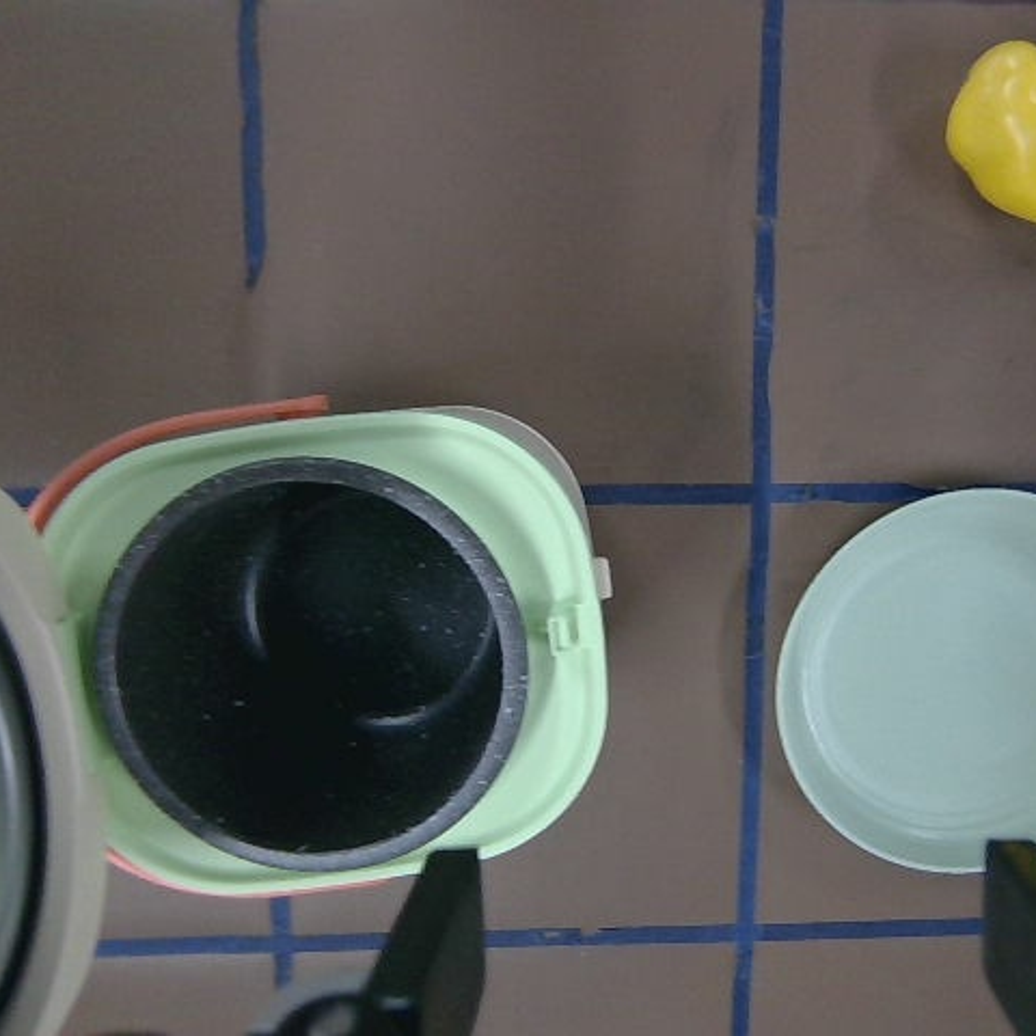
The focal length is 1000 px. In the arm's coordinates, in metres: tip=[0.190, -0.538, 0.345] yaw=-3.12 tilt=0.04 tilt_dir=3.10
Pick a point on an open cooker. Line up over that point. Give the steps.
Open cooker: at (551, 624)
Where the gripper would land: (654, 567)
Gap right in the picture ≈ -0.040 m
Gap up in the picture ≈ 0.009 m (as if seen from straight overhead; perspective puts the point's pixel below the landing spot)
Picture right, in the arm's axes = (cos(yaw), sin(yaw)) = (cos(-3.12), sin(-3.12)) = (-1.000, -0.022)
Picture up, in the arm's axes = (-sin(yaw), cos(yaw)) = (0.022, -1.000)
Move = gap right × picture right + gap up × picture up = -0.040 × (-1.000, -0.022) + 0.009 × (0.022, -1.000) = (0.040, -0.008) m
New position = tip + move = (0.190, -0.538) + (0.040, -0.008) = (0.230, -0.546) m
Length of the move = √(0.040² + (-0.008)²) = 0.041 m
Already lined up (within 0.02 m)? 0.041 ≥ 0.02, so no
